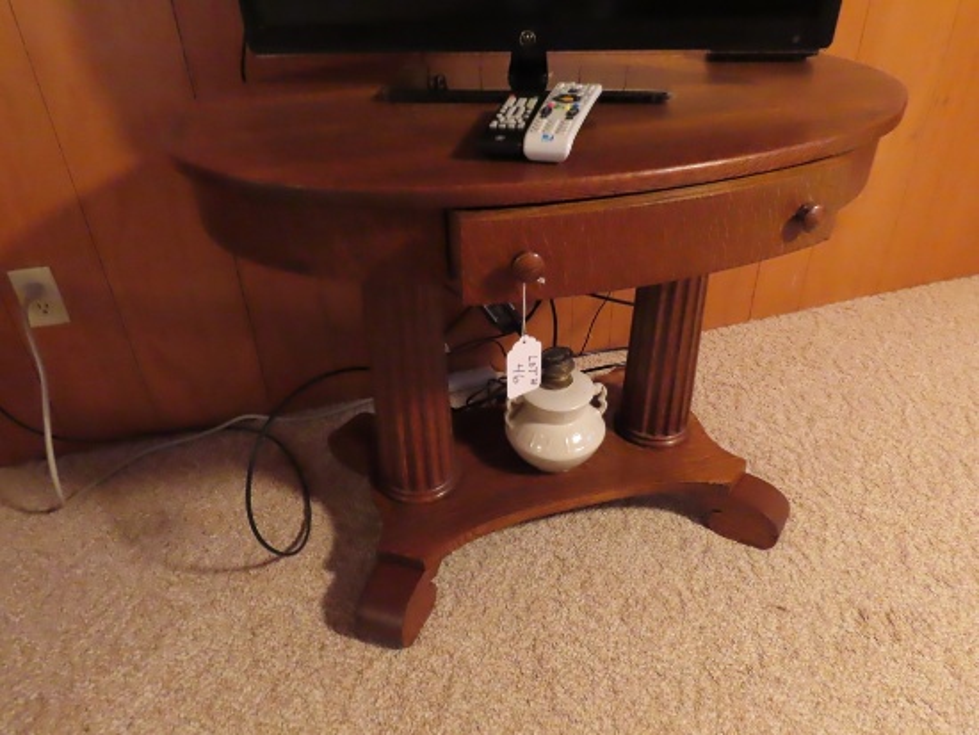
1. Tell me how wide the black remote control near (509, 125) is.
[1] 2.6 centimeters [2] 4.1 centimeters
2
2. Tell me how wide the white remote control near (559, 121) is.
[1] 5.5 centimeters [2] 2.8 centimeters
1
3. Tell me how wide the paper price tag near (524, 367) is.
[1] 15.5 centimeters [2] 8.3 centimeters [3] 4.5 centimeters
3
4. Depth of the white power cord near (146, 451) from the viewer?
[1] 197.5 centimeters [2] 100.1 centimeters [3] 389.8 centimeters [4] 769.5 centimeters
1
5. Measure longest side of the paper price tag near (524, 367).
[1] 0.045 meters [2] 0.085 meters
2
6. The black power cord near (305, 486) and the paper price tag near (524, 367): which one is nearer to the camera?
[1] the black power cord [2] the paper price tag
2
